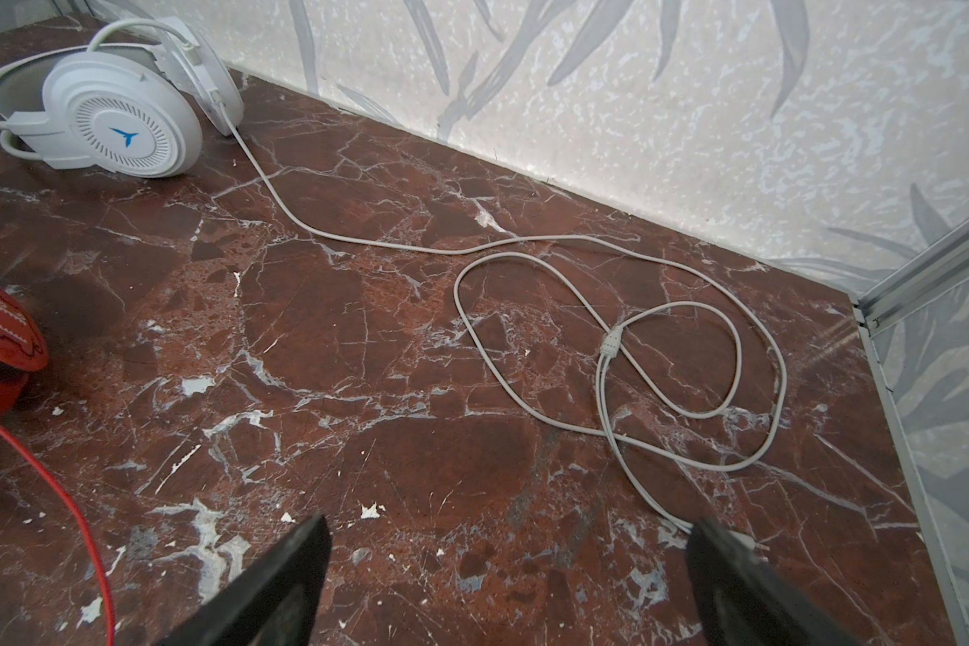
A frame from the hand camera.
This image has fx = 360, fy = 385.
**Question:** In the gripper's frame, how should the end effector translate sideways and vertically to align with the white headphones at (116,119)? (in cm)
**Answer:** left by 32.6 centimetres, then up by 9.5 centimetres

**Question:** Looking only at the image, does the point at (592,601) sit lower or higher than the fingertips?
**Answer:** lower

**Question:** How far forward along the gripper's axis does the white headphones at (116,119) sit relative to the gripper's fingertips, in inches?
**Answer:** 11.6 inches

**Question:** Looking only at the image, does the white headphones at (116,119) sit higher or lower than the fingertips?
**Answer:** higher

